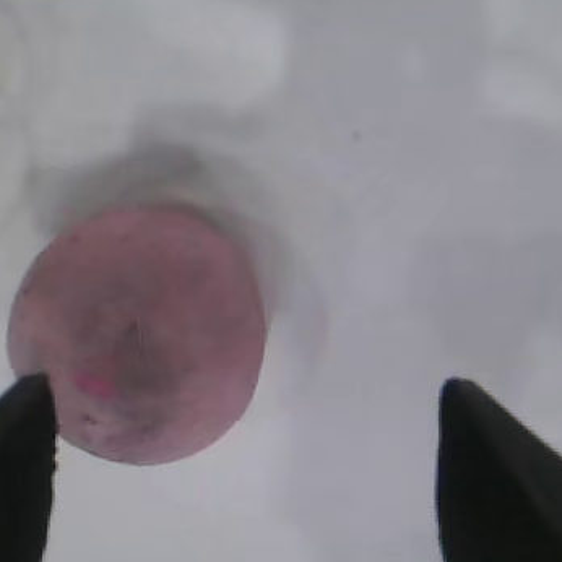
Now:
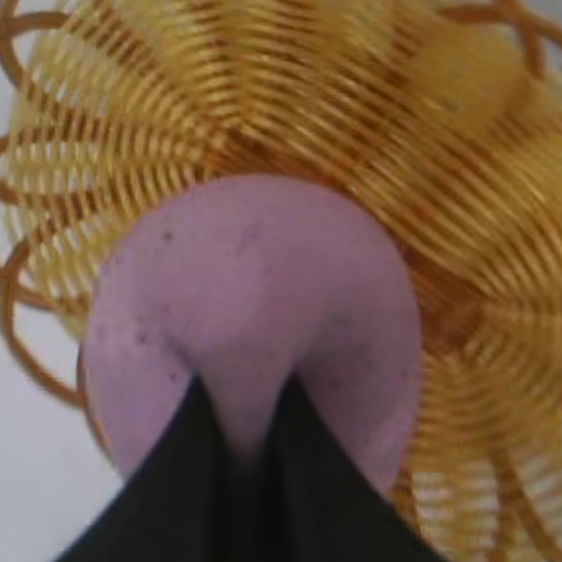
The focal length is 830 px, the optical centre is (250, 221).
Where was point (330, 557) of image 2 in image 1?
on the gripper
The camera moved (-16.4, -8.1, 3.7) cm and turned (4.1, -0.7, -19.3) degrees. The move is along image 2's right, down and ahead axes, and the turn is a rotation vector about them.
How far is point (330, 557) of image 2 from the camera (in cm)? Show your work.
In image 1: it moves with the camera, so can't triangulate
Depth by eye ≈ 7.6 cm
